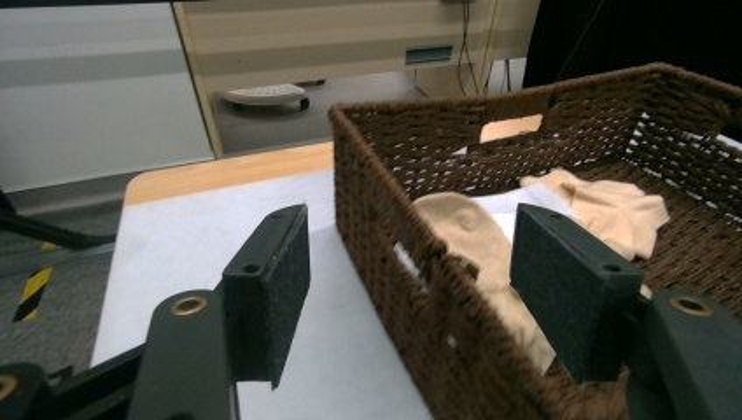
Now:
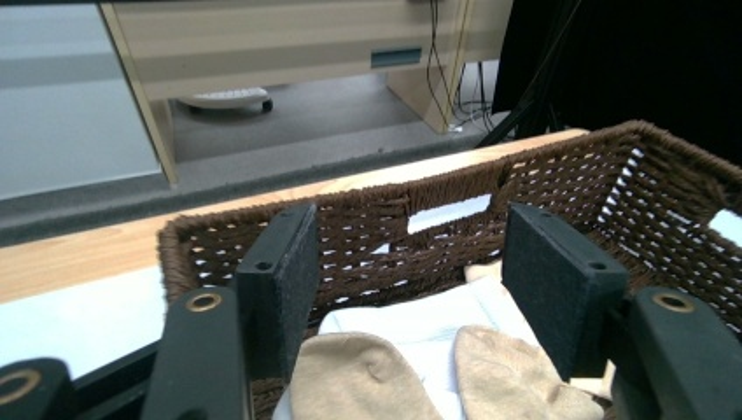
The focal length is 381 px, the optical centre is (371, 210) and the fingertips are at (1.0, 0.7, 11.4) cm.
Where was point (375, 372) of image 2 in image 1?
[465, 224]
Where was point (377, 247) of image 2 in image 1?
[458, 148]
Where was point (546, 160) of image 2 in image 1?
[585, 89]
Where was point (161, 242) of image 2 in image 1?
[334, 113]
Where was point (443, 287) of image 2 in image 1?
[503, 191]
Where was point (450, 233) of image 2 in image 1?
[511, 144]
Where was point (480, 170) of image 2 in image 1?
[535, 91]
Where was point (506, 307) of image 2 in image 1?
[555, 198]
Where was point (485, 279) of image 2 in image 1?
[536, 184]
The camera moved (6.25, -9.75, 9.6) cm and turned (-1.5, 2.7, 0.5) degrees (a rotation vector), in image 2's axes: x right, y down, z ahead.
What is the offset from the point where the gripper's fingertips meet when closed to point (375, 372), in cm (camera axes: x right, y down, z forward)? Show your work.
In image 1: (465, 224)
Lens distortion: small
Corrected for the turn = (465, 224) rotated by (1.5, -2.7, -0.5) degrees = (446, 213)
Shift in y = 213 - 372 = -159 px
Pixels from centre = 213 - 210 = 3 px
Depth = (focal length * move down - pixels from centre * move ahead) / shift = (381 * (-9.75) - 3 * 9.6) / (-159) = (-3714.75 - 28.8) / (-159) = -3743.55 / (-159) = 23.5 cm
Right of the camera = (x - centre x) * depth / focal length = (375 - 371) * 23.5 / 381 = 0.2 cm
Down from the camera = (y - centre y) * depth / focal length = (372 - 210) * 23.5 / 381 = 10.0 cm
From the fingertips = (right, down, depth) - fingertips = (0.2, 10.0, 23.5) - (1.0, 0.7, 11.4) = (-0.8, 9.3, 12.1) cm
Would closing now pinch that exact spot? no
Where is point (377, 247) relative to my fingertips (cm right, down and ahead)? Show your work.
In image 1: (458, 148)
Lens distortion: small
Corrected for the turn = (458, 148) rotated by (1.5, -2.7, -0.5) degrees = (439, 138)
Shift in y = 138 - 247 = -109 px
Pixels from centre = 138 - 210 = -72 px
Depth = (focal length * move down - pixels from centre * move ahead) / shift = (381 * (-9.75) - (-72) * 9.6) / (-109) = (-3714.75 - (-691.2)) / (-109) = -3023.55 / (-109) = 27.7 cm
Right of the camera = (x - centre x) * depth / focal length = (377 - 371) * 27.7 / 381 = 0.4 cm
Down from the camera = (y - centre y) * depth / focal length = (247 - 210) * 27.7 / 381 = 2.7 cm
From the fingertips = (right, down, depth) - fingertips = (0.4, 2.7, 27.7) - (1.0, 0.7, 11.4) = (-0.6, 2.0, 16.3) cm
Would closing now pinch that exact spot? no
